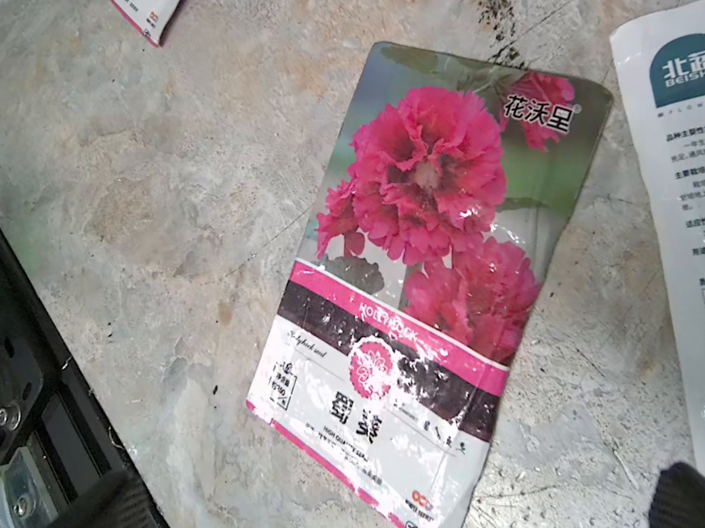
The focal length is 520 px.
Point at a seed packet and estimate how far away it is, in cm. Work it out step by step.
Location: (467, 141)
Endpoints: (345, 484), (494, 64)
Apparent size = sqrt((494 - 345)^2 + (484 - 64)^2) = 446 px
Physical size: about 17.5 cm
Distance = focal length * physical size / apparent size = 520 * 17.5 / 446 = 20.4 cm
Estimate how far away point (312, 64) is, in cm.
26.3
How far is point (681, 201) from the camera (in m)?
0.177
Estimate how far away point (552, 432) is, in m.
0.184
